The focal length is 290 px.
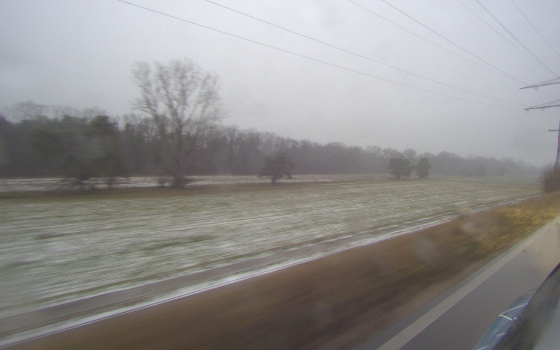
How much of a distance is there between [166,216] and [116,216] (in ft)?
14.2

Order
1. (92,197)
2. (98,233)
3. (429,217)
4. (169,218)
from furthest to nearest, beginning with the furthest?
(92,197) → (429,217) → (169,218) → (98,233)

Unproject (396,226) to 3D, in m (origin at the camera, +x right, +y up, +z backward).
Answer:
(9.60, -4.21, -23.12)

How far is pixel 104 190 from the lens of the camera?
49681 mm

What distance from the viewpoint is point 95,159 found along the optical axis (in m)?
45.8

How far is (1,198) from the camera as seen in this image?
3706 cm

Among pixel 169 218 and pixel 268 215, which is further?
pixel 268 215

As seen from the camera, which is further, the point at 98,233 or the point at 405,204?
the point at 405,204

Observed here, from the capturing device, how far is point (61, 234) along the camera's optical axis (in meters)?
19.2

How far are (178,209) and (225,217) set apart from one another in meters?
7.01

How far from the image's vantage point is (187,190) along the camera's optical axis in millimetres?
53304

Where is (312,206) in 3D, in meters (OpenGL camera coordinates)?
(4.36, -4.13, -35.19)

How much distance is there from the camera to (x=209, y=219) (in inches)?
1006

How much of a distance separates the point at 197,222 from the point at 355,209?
18.5 metres

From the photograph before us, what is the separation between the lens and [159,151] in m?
52.7

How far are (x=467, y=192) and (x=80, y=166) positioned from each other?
7017cm

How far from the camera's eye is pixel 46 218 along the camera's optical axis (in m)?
24.8

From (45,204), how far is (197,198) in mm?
17006

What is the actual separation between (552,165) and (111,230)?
49732mm

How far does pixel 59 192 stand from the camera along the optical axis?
42312 millimetres

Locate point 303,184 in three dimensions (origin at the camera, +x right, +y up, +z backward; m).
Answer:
(7.03, -3.27, -75.62)

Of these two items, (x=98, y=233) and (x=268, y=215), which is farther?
(x=268, y=215)

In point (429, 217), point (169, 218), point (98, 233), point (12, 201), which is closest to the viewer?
point (98, 233)
